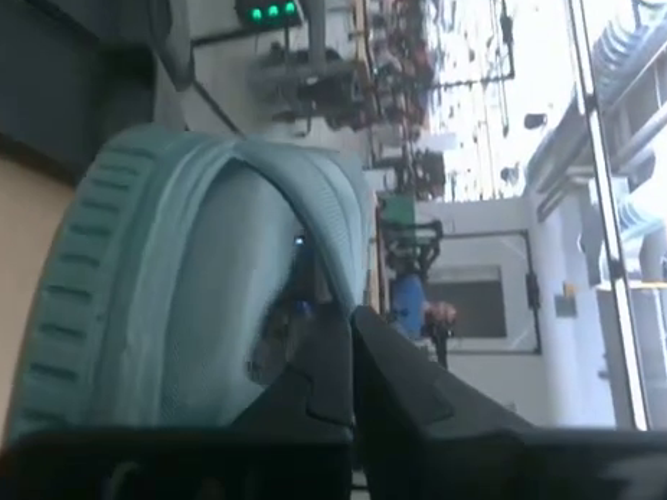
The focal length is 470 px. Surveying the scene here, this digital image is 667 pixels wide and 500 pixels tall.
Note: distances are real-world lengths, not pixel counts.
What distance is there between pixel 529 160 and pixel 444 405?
440.4 cm

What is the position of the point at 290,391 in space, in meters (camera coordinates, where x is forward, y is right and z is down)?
(0.065, -0.006, 0.019)

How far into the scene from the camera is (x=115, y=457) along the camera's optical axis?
0.034 m

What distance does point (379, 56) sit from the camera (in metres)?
3.707

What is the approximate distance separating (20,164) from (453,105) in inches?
164.76

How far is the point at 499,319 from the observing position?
400.8 centimetres

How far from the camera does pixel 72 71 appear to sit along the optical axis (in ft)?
0.901

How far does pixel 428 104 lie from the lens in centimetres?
412.0

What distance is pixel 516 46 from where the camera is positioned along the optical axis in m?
3.926

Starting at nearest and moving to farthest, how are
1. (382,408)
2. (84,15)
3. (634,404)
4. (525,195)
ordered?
1. (382,408)
2. (84,15)
3. (634,404)
4. (525,195)

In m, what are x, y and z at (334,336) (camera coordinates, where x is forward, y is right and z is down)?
(0.085, 0.000, 0.016)

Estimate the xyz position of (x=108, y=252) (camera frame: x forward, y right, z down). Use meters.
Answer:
(0.087, -0.043, 0.001)

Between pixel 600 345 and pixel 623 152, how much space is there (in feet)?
5.026

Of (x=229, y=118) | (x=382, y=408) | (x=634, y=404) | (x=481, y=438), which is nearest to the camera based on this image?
(x=481, y=438)

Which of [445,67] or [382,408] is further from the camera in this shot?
[445,67]

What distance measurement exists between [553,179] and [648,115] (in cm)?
77.8

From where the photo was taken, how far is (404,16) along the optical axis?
3.888 meters

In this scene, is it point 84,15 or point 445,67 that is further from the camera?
point 445,67

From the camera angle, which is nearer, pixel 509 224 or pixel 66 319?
pixel 66 319

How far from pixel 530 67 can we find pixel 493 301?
6.337ft

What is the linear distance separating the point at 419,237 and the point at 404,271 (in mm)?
322

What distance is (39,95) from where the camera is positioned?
24.9 centimetres

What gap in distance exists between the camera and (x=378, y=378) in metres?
0.073
